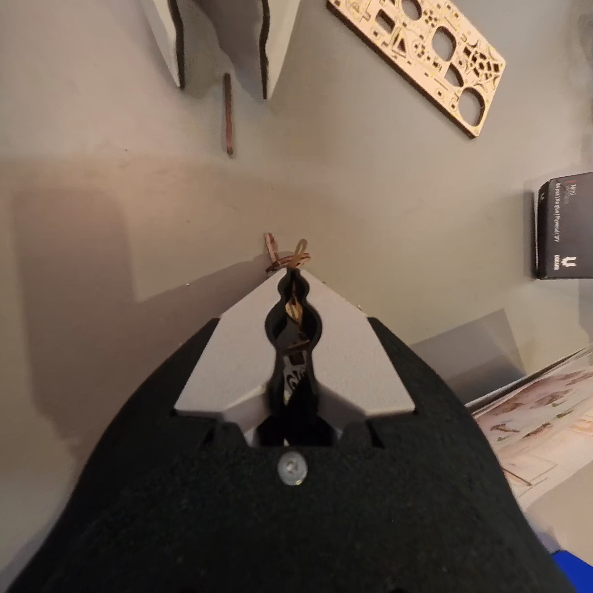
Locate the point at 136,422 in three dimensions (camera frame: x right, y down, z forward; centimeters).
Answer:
(-4.0, 3.1, 6.1)

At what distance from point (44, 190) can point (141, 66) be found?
9.2cm

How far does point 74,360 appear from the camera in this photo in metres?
0.14

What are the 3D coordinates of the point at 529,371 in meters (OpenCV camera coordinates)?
(0.234, 0.075, 0.250)

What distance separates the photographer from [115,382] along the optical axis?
0.467 feet

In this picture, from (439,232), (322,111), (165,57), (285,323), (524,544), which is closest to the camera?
(524,544)

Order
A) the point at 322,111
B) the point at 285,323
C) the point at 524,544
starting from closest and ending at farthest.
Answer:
the point at 524,544, the point at 285,323, the point at 322,111

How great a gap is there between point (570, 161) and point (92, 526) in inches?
17.74

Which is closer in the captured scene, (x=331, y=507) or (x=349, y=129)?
(x=331, y=507)

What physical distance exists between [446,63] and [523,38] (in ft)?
0.40

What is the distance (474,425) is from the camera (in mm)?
61

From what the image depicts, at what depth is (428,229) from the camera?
21.4 cm

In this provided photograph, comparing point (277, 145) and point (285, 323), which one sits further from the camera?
point (277, 145)

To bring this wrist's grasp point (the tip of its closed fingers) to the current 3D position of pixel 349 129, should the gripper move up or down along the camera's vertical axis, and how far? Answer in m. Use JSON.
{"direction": "up", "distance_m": 0.113}

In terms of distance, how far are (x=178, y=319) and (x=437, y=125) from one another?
0.868 ft

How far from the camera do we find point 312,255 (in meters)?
0.18

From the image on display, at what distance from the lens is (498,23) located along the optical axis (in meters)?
0.24

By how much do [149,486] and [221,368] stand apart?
0.105ft

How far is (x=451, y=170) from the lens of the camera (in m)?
0.22

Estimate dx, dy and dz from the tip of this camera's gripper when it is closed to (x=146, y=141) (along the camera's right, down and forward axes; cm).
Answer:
(-8.9, -7.7, -0.3)

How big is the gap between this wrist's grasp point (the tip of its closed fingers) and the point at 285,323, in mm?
48

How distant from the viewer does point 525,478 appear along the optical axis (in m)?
0.14

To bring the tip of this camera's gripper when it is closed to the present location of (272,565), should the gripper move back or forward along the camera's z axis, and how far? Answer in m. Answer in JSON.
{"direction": "back", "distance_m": 0.114}

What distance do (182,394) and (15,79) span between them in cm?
19.3

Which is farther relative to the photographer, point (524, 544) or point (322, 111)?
point (322, 111)

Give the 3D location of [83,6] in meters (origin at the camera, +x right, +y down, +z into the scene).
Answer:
(-0.120, -0.163, 0.140)

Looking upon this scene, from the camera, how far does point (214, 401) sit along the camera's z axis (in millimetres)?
66
